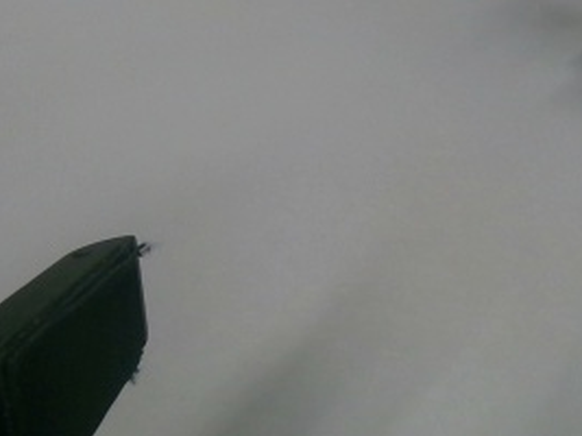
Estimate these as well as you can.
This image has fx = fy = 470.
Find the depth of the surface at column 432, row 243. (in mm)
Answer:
About 197 millimeters.
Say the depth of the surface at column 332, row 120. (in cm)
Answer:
About 24.5 centimeters.
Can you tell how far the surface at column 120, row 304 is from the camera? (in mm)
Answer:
About 84 millimeters.
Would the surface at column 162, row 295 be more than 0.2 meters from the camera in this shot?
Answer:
No.
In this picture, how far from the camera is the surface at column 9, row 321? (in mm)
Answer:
About 64 millimeters.
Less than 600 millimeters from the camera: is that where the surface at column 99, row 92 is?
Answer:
Yes.
